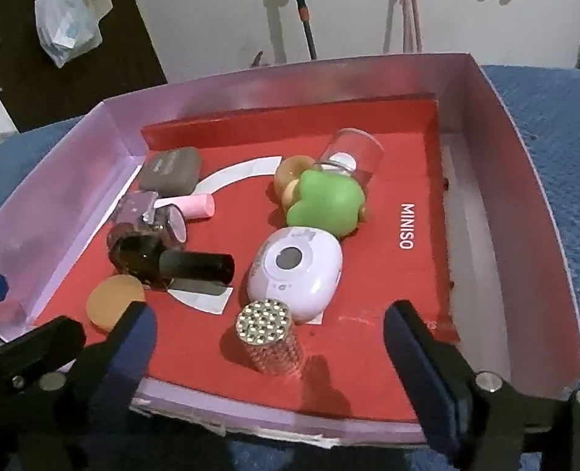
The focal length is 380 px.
Operator: Measure how far the point at (417, 290) and the point at (51, 395) are from each other. Report lengths in cm. Roughly is fine. Tell me briefly.
Robot: Roughly 17 cm.
Operator: distance from camera to the point at (51, 395)? Report lengths in cm. Roughly is fine. Answer in a sentence.
Robot: It's 6 cm away.
Operator: Is the gap between the camera and the point at (203, 70) smaller than 100 cm? Reply YES or NO.
Robot: NO
